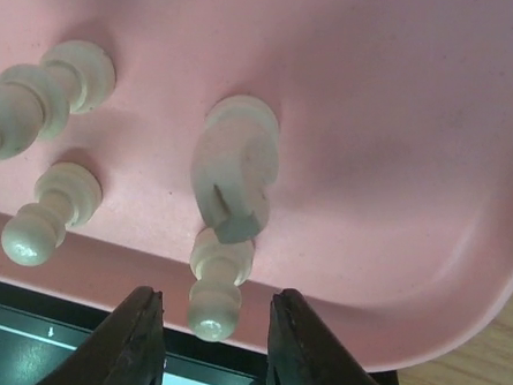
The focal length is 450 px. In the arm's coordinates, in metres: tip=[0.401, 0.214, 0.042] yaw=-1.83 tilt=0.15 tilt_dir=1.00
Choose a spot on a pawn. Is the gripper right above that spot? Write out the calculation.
Pawn: at (67, 193)
Where the gripper would land: (220, 312)
Error right in the picture ≈ -0.039 m
Error up in the picture ≈ 0.018 m
Picture right, in the arm's axes = (cos(yaw), sin(yaw)) = (cos(-1.83), sin(-1.83)) = (-0.256, -0.967)
Picture up, in the arm's axes = (-sin(yaw), cos(yaw)) = (0.967, -0.256)
Move = error right × picture right + error up × picture up = -0.039 × (-0.256, -0.967) + 0.018 × (0.967, -0.256) = (0.027, 0.033) m
Goal = tip + move = (0.401, 0.214) + (0.027, 0.033) = (0.428, 0.247) m
Distance to move = √(0.027² + 0.033²) = 0.043 m
Lined up (within 0.02 m)? 0.043 ≥ 0.02, so no
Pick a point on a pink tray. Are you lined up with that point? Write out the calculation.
Pink tray: at (400, 14)
Where the gripper would land: (220, 312)
Error right in the picture ≈ 0.033 m
Error up in the picture ≈ 0.058 m
Picture right, in the arm's axes = (cos(yaw), sin(yaw)) = (cos(-1.83), sin(-1.83)) = (-0.256, -0.967)
Picture up, in the arm's axes = (-sin(yaw), cos(yaw)) = (0.967, -0.256)
Move = error right × picture right + error up × picture up = 0.033 × (-0.256, -0.967) + 0.058 × (0.967, -0.256) = (0.048, -0.047) m
Goal = tip + move = (0.401, 0.214) + (0.048, -0.047) = (0.449, 0.167) m
Distance to move = √(0.048² + (-0.047)²) = 0.067 m
Lined up (within 0.02 m)? 0.067 ≥ 0.02, so no
